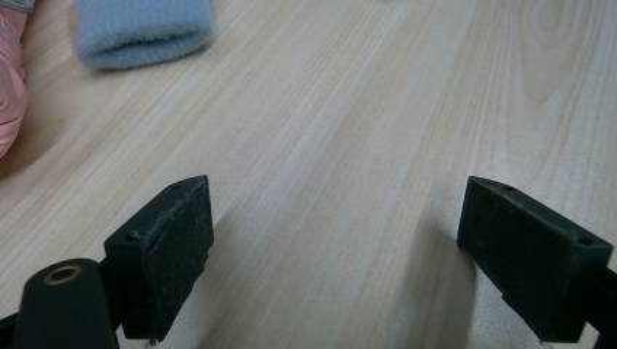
The z-distance from the camera to the surface at 57,125 is 12.5 cm.
The distance from the camera to the surface at 137,82 is 13.6 cm.
The image puts the surface at 144,191 at a depth of 11.3 cm.
In this image, the depth of the surface at 287,322 is roughly 9.3 cm.
